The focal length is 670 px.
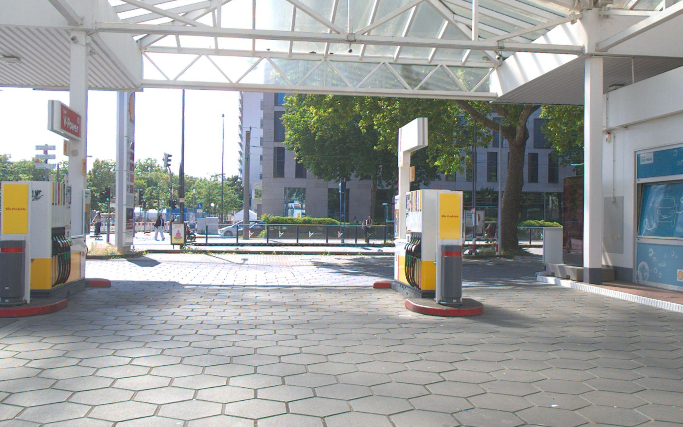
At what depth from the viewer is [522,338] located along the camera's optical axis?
8.31 metres

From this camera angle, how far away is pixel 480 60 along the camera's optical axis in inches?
791

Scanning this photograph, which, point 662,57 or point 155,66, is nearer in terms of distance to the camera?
point 662,57

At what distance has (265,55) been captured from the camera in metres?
19.3

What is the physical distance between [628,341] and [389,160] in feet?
204

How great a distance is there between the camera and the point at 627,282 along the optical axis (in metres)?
14.8

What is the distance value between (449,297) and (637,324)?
2.75 m

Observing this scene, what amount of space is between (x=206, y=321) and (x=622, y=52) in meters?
10.8

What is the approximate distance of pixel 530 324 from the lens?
30.8 ft

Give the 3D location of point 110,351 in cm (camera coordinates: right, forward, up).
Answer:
(-246, 724, -140)

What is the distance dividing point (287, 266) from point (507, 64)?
931 cm

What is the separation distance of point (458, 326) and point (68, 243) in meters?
6.66

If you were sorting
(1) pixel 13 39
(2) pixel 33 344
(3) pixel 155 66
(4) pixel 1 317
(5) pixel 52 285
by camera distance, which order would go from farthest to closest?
(3) pixel 155 66 → (1) pixel 13 39 → (5) pixel 52 285 → (4) pixel 1 317 → (2) pixel 33 344

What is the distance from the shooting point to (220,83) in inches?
754

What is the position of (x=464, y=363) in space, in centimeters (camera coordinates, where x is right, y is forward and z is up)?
(127, 693, -147)

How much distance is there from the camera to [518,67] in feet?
61.0

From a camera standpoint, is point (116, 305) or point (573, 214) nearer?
point (116, 305)

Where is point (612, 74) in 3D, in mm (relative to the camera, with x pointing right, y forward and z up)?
(6799, 16840, 3322)

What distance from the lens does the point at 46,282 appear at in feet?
36.0

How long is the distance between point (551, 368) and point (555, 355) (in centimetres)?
58

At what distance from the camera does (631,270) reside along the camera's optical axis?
14.9 m

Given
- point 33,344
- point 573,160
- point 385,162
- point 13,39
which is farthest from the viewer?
point 573,160

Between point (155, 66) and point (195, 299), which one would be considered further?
point (155, 66)
